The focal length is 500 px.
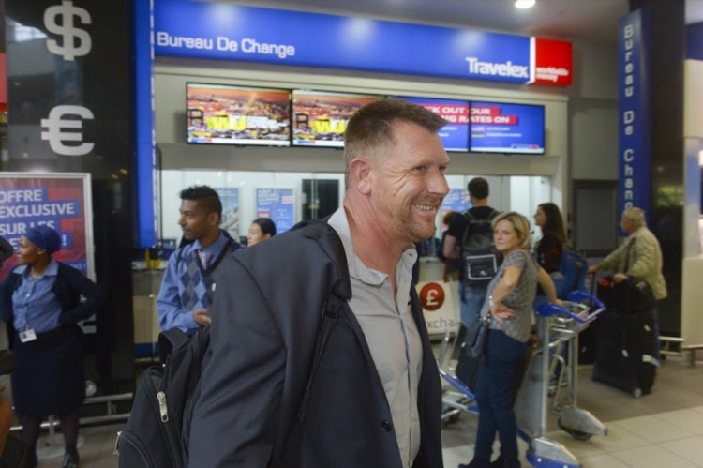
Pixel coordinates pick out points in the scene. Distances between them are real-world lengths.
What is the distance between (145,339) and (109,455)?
7.42 ft

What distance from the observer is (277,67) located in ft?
21.0

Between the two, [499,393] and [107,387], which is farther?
[107,387]

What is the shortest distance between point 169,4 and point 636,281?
231 inches

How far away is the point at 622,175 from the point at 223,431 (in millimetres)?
6748

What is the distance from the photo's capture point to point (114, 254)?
13.8 ft

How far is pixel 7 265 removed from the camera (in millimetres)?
3824

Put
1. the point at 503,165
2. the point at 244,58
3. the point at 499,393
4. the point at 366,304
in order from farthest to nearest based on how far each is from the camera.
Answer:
the point at 503,165 > the point at 244,58 > the point at 499,393 > the point at 366,304

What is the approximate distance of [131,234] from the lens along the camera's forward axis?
167 inches

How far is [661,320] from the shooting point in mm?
6309

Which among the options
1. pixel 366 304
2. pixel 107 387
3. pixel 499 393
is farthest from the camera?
pixel 107 387

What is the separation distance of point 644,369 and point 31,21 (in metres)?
6.17

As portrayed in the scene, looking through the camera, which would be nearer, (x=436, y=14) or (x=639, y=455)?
(x=639, y=455)

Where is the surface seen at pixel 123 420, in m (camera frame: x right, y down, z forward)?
(-1.95, 1.60, 4.29)

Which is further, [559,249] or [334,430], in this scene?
[559,249]

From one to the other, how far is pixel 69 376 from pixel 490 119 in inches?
239

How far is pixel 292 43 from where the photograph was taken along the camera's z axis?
20.7 feet

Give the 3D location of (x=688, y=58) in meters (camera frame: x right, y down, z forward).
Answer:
(5.18, -2.69, 7.71)

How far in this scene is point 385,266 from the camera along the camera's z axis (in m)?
1.32

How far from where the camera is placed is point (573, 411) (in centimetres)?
379

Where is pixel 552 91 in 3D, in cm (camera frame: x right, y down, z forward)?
(315, -223, 786)

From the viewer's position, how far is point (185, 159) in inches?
244

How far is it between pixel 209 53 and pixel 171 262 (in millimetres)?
3870
